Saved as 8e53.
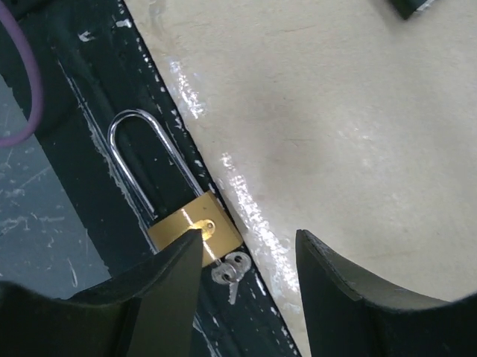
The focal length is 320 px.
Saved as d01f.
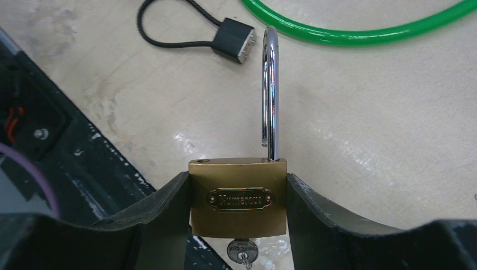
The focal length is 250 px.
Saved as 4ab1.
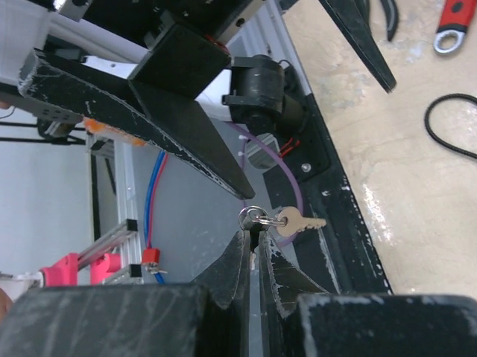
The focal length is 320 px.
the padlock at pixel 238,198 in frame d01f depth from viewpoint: 137 mm
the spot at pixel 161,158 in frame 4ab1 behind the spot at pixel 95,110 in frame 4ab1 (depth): 586 mm
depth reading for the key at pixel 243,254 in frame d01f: 140 mm
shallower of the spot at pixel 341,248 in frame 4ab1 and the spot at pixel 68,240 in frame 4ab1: the spot at pixel 341,248 in frame 4ab1
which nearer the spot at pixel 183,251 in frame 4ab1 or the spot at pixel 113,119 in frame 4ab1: the spot at pixel 113,119 in frame 4ab1
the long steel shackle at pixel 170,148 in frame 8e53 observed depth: 237 mm
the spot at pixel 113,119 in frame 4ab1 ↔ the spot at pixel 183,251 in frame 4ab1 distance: 505 mm
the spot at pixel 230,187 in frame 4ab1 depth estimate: 180 mm
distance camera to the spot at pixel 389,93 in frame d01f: 205 mm
